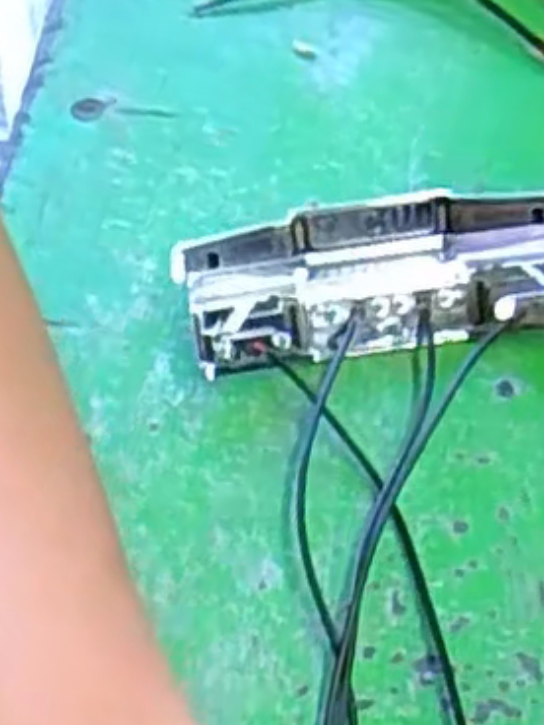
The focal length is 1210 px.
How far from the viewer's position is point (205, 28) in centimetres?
38.4

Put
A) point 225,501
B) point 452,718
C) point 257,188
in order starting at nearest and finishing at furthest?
point 452,718 → point 225,501 → point 257,188

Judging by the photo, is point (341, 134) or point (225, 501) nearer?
point (225, 501)

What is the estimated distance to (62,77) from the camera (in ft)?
1.228

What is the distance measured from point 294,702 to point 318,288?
10.7 cm

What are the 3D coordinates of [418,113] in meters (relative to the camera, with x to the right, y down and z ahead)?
(0.043, -0.071, 0.360)

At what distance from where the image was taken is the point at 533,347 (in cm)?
30.2

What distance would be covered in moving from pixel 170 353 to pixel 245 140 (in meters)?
0.075

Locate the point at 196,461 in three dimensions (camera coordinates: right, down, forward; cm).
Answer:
(-1.8, 2.4, 29.1)

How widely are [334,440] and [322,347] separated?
2.7cm

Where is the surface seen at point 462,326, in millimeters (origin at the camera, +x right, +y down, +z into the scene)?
(47, -9, 302)

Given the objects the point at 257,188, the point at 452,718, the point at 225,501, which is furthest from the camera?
the point at 257,188

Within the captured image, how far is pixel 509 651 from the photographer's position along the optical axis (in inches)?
10.03

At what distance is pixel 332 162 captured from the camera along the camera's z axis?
0.350 metres

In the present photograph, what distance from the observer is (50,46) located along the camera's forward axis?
38.4 centimetres

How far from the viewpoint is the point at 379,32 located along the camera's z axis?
380mm

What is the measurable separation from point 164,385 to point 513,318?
0.287 feet

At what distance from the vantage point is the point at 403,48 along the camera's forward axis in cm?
37.4

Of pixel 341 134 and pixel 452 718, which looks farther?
pixel 341 134

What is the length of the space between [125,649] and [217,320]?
0.385 feet

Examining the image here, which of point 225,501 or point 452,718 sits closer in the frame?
point 452,718

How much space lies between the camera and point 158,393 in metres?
0.304

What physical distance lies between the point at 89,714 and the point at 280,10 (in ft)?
0.874
